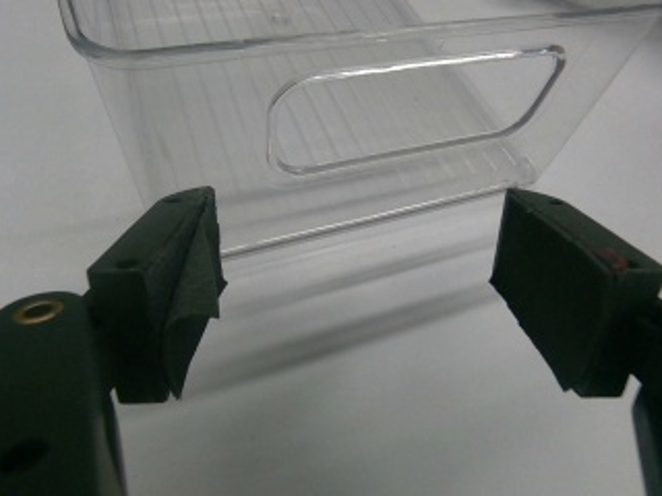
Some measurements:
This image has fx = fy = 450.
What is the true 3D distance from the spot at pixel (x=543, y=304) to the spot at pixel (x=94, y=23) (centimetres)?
Around 22.7 centimetres.
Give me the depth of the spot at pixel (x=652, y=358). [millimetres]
Around 71 millimetres.
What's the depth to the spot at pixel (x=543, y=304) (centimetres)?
Around 9.1 centimetres.
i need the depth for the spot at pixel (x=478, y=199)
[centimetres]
Around 18.2 centimetres.
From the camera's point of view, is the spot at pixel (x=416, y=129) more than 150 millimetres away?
Yes.
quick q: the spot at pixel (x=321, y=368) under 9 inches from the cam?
Yes.
